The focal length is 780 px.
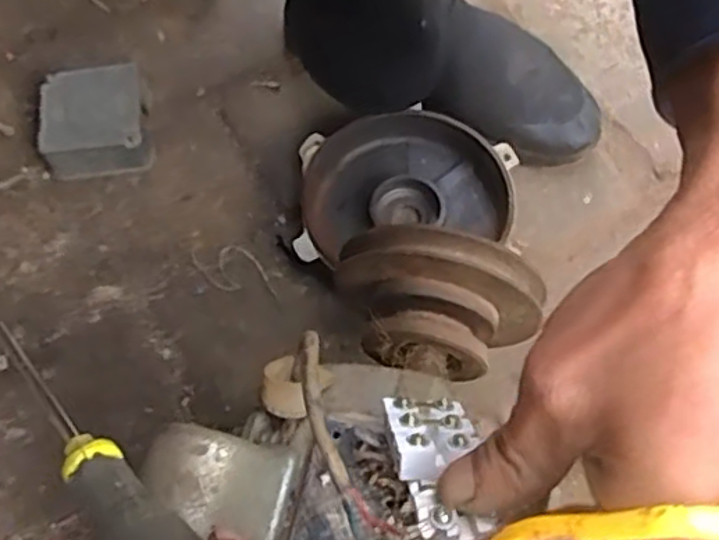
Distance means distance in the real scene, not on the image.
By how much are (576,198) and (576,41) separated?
16.4 cm

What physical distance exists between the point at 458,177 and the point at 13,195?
0.33 m

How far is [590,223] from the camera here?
578mm

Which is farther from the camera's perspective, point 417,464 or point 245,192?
point 245,192

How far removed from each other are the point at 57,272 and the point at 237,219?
13.3cm

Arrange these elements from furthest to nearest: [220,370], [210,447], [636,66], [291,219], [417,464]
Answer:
[636,66]
[291,219]
[220,370]
[210,447]
[417,464]

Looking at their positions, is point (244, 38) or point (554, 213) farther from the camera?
point (244, 38)

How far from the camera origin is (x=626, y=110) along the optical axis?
0.63 metres

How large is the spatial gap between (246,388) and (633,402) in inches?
13.85

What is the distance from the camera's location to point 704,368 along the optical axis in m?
0.19

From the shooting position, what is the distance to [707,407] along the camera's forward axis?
19.1 centimetres

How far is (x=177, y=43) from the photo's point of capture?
655 mm

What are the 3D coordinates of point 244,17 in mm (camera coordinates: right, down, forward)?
(-97, -213, 667)

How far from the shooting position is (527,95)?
1.904ft

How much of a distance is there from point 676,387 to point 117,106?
48.0 centimetres

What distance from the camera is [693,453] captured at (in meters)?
0.19

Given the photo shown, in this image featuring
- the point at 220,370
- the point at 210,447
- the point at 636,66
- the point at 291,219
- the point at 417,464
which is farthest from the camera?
the point at 636,66

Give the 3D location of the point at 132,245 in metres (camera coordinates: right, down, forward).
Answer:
(-0.163, -0.017, 0.565)

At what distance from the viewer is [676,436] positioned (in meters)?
0.19

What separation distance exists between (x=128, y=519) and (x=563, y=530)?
5.36 inches

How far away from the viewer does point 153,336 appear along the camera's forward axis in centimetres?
54.3

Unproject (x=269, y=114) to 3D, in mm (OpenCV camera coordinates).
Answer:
(-71, -122, 621)
